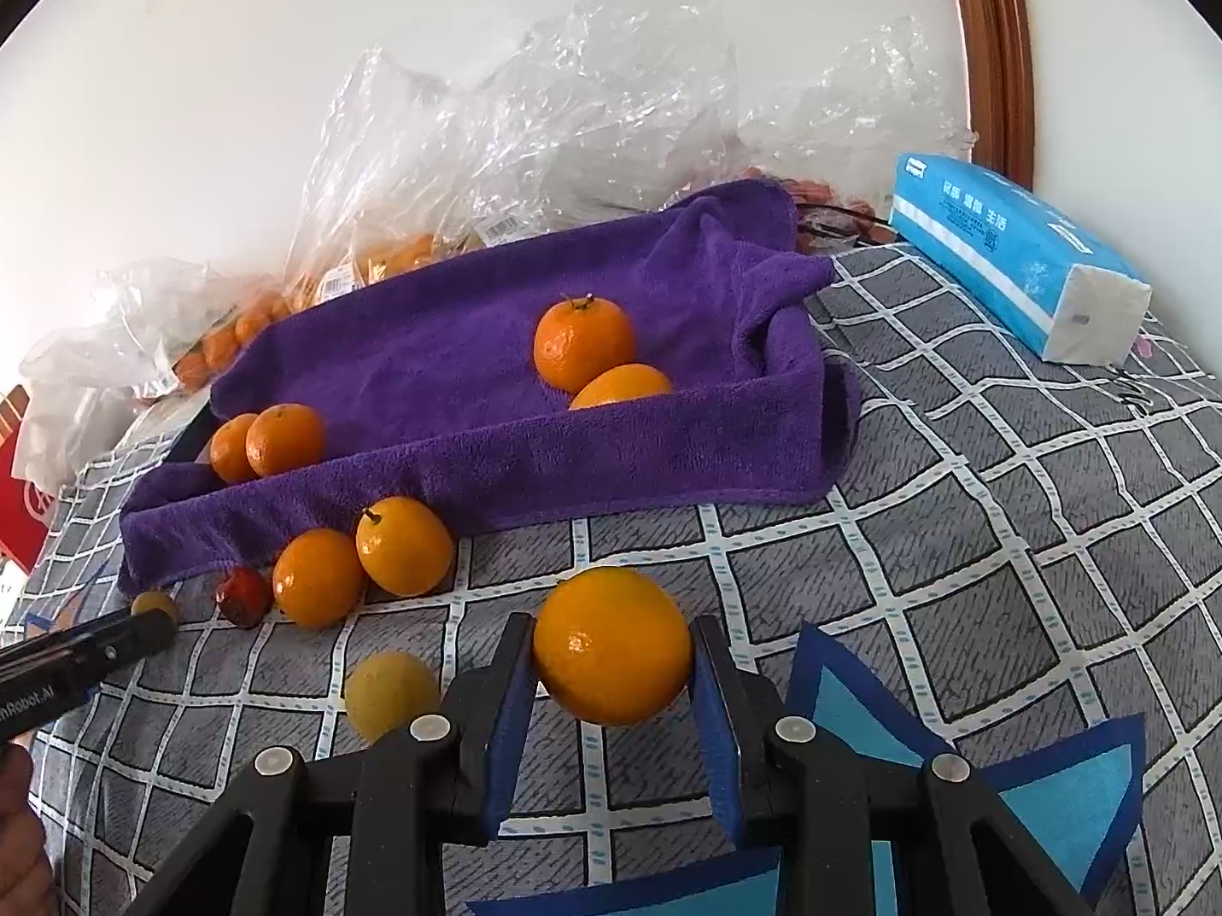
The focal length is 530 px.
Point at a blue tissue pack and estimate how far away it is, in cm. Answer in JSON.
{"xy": [961, 232], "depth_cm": 20.9}
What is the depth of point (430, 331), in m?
0.307
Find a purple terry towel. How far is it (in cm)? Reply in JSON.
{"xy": [420, 378], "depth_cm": 26.3}
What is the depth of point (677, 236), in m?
0.280
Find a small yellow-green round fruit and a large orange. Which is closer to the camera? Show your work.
Small yellow-green round fruit: at (391, 687), depth ≈ 12.1 cm
Large orange: at (610, 640), depth ≈ 9.8 cm
Comparison: 9.8 < 12.1
Answer: large orange
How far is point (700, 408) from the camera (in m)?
0.153
